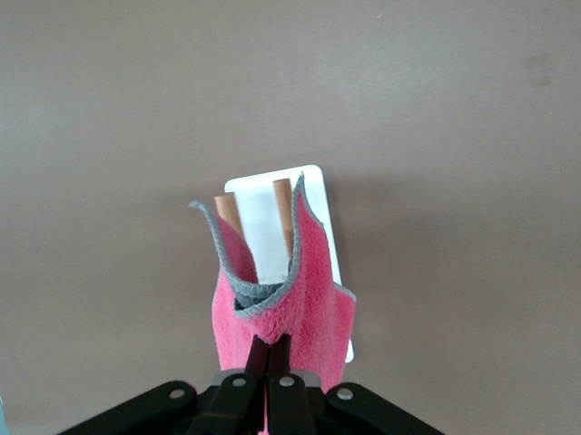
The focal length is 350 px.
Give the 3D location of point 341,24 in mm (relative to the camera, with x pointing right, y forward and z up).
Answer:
(47, 338, 191)

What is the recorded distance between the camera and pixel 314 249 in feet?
0.610

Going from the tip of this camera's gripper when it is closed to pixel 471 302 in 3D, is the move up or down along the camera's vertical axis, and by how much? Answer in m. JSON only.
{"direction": "down", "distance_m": 0.030}

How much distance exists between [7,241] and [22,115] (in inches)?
6.09

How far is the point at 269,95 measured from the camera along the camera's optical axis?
14.17 inches

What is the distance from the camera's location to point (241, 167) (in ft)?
1.248

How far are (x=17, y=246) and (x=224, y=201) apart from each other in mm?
335

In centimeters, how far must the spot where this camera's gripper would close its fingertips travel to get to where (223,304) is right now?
3.5

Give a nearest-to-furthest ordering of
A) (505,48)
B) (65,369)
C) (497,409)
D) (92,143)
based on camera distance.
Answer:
(505,48)
(92,143)
(497,409)
(65,369)

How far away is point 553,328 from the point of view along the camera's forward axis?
0.399 meters

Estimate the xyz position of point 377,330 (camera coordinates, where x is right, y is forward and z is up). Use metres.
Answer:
(0.100, 0.417, -0.129)

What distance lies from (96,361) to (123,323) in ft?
0.241

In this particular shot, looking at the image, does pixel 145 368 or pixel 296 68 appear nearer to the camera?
pixel 296 68

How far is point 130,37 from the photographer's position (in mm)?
355

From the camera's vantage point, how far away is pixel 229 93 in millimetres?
362

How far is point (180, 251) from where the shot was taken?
410mm

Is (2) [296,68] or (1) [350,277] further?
(1) [350,277]

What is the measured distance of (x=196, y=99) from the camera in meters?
0.366

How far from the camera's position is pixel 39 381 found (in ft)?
1.553

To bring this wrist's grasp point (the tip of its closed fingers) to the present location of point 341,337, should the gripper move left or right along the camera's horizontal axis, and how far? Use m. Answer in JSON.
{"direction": "right", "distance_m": 0.041}

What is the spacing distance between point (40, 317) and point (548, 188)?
61.7 cm

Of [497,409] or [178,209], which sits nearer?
[178,209]

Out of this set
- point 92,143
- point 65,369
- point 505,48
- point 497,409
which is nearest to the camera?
point 505,48

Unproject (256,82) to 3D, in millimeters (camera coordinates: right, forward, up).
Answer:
(-38, 358, 142)

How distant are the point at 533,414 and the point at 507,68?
40.6 centimetres

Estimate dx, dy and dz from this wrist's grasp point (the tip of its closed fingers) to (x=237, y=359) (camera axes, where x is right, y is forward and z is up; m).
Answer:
(-0.016, 0.002, -0.003)

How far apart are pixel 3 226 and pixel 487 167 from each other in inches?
21.91
